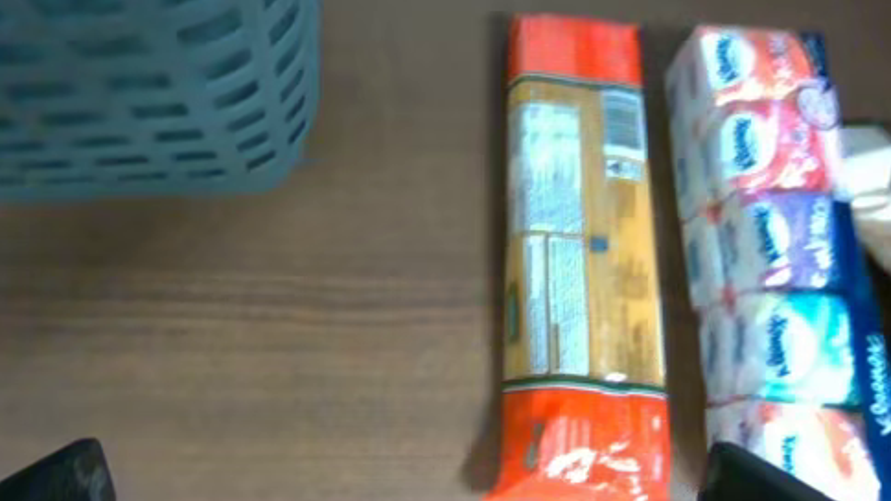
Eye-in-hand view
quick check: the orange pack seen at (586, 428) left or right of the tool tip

Right

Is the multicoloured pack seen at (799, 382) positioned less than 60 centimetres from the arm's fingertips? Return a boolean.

True

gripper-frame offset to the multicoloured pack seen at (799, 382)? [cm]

Right 18.0 centimetres, down 9.7 centimetres and forward 15.4 centimetres

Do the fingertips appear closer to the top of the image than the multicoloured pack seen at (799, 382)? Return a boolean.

False

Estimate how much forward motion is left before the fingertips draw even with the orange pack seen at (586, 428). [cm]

Around 15.6 centimetres

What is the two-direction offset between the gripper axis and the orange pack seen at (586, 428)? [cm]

Right 8.6 centimetres and down 12.5 centimetres

